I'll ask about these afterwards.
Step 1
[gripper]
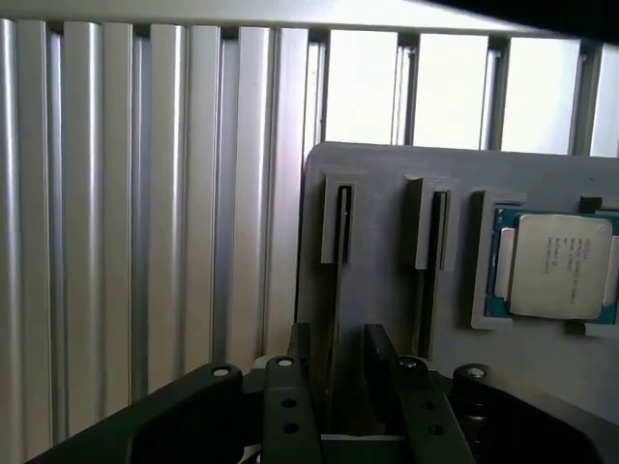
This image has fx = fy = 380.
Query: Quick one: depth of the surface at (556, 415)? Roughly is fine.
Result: 0.08 meters.
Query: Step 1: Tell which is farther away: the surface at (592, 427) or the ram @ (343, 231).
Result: The ram @ (343, 231).
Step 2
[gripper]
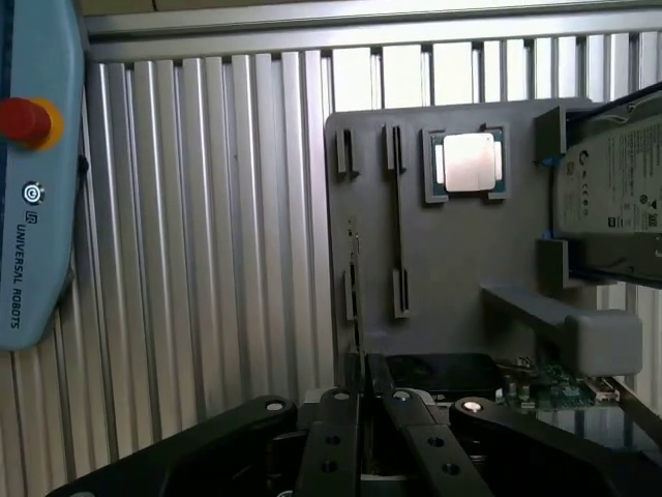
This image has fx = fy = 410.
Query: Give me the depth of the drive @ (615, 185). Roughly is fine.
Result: 0.24 meters.
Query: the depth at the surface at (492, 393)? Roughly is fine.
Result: 0.25 meters.
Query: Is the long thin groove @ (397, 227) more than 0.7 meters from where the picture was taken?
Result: No.
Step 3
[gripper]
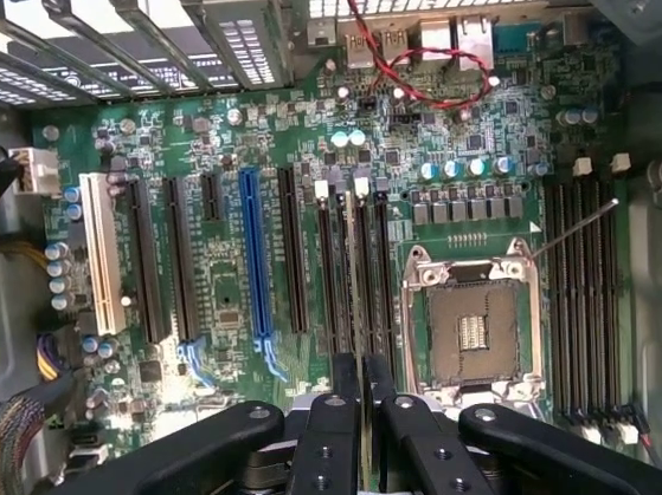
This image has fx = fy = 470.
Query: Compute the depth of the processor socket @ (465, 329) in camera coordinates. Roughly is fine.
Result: 0.26 meters.
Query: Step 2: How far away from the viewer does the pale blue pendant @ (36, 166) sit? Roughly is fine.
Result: 0.30 meters.
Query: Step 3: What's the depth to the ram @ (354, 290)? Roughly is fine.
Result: 0.26 meters.
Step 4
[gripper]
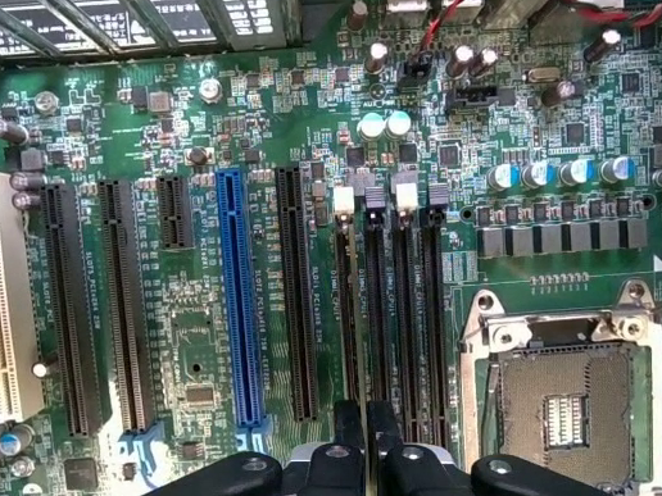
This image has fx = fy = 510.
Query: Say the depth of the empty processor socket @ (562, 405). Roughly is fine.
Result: 0.19 meters.
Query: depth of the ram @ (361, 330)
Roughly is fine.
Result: 0.18 meters.
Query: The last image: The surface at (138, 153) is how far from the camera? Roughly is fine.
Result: 0.18 meters.
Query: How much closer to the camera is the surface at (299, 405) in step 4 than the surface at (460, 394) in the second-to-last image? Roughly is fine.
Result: 0.09 meters.
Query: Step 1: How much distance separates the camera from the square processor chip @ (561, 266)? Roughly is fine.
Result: 0.15 meters.
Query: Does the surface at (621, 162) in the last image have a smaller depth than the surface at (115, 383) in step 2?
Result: Yes.
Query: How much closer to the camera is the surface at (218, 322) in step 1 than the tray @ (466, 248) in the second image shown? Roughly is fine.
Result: 0.14 meters.
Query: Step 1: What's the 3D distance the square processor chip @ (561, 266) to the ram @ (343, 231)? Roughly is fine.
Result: 0.09 meters.
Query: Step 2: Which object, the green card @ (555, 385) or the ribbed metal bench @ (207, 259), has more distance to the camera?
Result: The ribbed metal bench.
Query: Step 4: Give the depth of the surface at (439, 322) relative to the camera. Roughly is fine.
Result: 0.18 meters.
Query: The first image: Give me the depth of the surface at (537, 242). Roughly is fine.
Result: 0.15 meters.
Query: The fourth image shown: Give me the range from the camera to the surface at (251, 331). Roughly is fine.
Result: 0.18 meters.
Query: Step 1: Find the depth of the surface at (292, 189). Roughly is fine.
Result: 0.17 meters.
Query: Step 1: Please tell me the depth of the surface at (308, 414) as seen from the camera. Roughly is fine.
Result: 0.08 meters.
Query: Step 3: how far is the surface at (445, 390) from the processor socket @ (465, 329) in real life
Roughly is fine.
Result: 0.04 meters.
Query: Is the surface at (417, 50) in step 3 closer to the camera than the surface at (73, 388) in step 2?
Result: Yes.
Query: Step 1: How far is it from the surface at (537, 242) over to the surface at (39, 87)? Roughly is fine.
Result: 0.23 meters.
